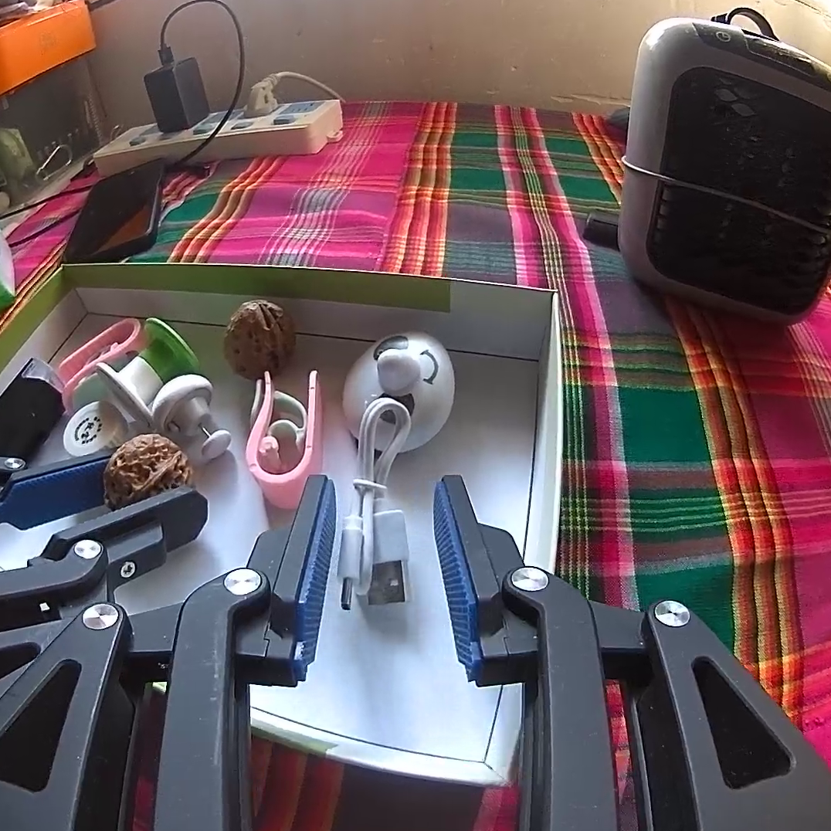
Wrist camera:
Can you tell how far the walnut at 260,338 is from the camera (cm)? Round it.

I'd estimate 17 centimetres.

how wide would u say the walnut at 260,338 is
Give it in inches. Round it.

Close to 1 inch.

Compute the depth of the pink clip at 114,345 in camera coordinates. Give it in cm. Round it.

The pink clip at 114,345 sits about 19 centimetres away.

